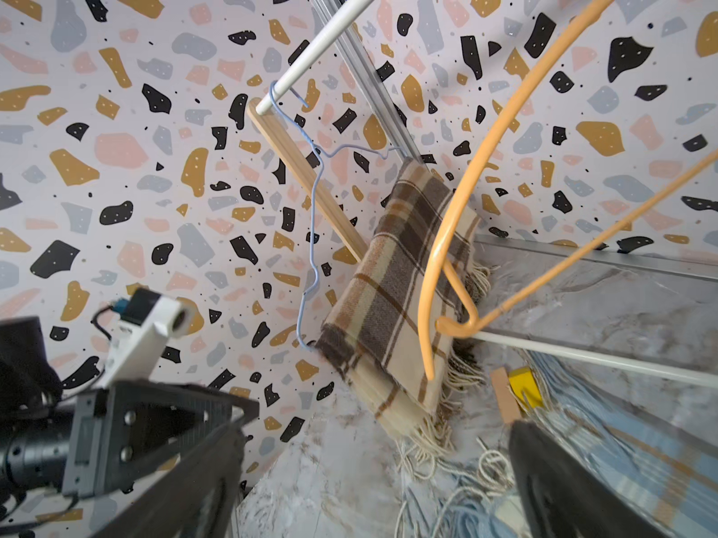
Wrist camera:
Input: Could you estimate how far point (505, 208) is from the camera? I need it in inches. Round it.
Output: 23 inches.
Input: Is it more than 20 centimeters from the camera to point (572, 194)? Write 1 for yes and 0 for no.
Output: 1
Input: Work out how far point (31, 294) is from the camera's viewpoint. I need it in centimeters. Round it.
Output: About 47 centimeters.
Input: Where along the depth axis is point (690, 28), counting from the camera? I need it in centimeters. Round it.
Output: Depth: 27 centimeters.
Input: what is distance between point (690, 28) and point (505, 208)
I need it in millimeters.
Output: Around 344 millimeters, point to point.
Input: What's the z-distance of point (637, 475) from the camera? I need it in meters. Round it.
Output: That's 0.27 meters.
